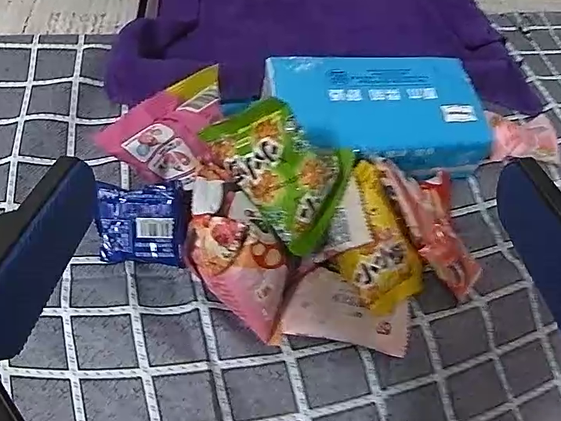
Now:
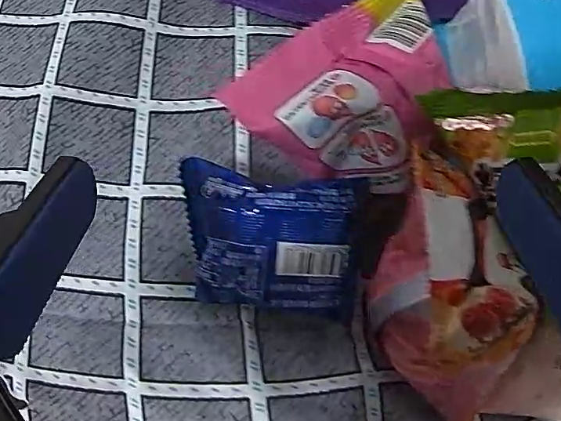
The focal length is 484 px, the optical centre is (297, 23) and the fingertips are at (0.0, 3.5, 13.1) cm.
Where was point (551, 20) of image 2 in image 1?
[303, 84]
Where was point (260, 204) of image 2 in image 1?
[125, 198]
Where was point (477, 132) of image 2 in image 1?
[222, 145]
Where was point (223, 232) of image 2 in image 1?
[107, 215]
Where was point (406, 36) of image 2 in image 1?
[198, 104]
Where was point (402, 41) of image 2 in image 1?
[194, 107]
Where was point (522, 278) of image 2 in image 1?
[255, 220]
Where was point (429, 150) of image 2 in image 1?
[209, 160]
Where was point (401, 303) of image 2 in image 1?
[192, 239]
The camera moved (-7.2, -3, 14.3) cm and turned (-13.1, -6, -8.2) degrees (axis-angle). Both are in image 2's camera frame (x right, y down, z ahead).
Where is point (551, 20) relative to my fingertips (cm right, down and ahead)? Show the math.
Match in image 1: (303, 84)
Lens distortion: too large to triangulate
Depth ≈ 18.6 cm
Right of the camera ≈ 10.9 cm
Down from the camera ≈ -0.1 cm
From the fingertips = (right, down, depth) - fingertips = (10.9, -0.1, 18.6) - (0.0, 3.5, 13.1) = (10.9, -3.6, 5.5) cm
Would the fingertips close on that exact spot? no
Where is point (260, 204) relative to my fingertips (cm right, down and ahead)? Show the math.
Match in image 1: (125, 198)
Lens distortion: too large to triangulate
Depth ≈ 14.7 cm
Right of the camera ≈ -1.2 cm
Down from the camera ≈ 5.8 cm
From the fingertips = (right, down, depth) - fingertips = (-1.2, 5.8, 14.7) - (0.0, 3.5, 13.1) = (-1.2, 2.3, 1.6) cm
Would the fingertips close on that exact spot? no
